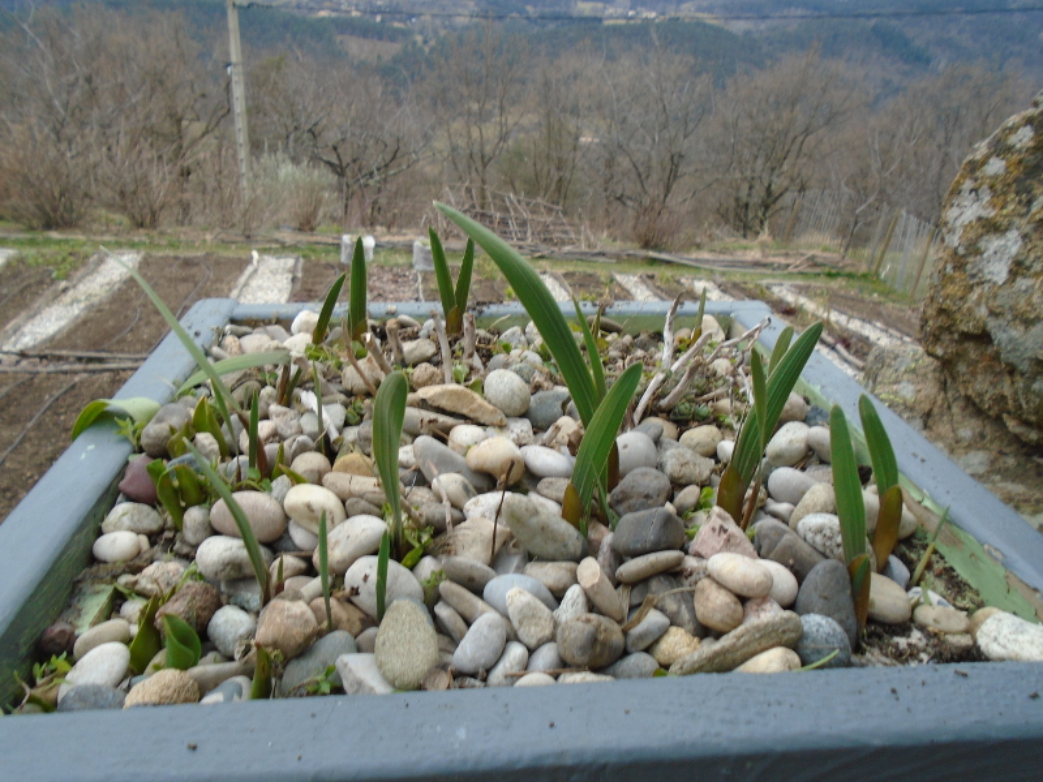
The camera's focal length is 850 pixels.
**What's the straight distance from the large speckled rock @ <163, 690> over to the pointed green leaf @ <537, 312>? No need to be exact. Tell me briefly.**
27 cm

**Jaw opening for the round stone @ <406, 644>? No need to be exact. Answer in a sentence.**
I'd put it at 3 cm.

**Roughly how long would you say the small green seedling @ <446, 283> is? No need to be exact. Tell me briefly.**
Around 9 cm long.

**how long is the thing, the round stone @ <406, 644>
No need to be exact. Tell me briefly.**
5 cm end to end.

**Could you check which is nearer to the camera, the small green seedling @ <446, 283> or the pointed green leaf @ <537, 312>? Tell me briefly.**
The pointed green leaf.

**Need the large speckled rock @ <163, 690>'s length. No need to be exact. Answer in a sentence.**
I'd guess 4 cm.

